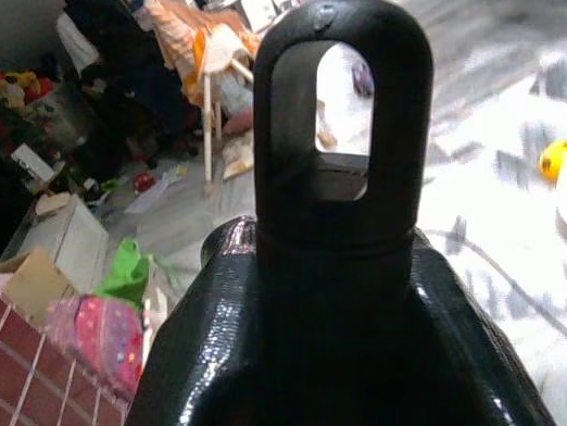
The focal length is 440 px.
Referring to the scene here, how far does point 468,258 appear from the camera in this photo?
1152mm

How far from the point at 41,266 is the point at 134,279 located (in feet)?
0.615

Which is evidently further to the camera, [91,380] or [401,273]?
[91,380]

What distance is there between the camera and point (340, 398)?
0.067 meters

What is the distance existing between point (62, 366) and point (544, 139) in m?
1.425

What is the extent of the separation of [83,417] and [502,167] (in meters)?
1.295

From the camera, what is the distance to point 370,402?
0.222 ft

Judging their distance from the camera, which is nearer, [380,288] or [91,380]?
[380,288]

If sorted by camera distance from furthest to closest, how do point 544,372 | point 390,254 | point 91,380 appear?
point 544,372, point 91,380, point 390,254

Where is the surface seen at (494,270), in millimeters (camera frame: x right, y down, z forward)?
(515, 139, 1093)

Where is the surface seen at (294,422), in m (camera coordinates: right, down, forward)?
(0.002, 0.032, 0.069)

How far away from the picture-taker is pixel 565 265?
1022mm

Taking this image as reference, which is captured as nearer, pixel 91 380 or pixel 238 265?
pixel 238 265

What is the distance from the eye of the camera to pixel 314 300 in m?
0.061

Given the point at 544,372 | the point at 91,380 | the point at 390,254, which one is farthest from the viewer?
the point at 544,372

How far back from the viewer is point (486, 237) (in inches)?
46.46

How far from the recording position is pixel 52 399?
16.84 inches

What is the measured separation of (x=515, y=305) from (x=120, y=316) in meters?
0.838

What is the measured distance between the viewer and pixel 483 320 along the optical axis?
0.063 metres

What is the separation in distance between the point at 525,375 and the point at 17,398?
0.443 metres

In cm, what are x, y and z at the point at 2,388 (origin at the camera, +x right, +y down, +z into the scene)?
(-24.0, 15.0, 37.6)

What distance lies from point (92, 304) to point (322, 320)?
0.835m

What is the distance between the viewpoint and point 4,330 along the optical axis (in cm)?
41.4
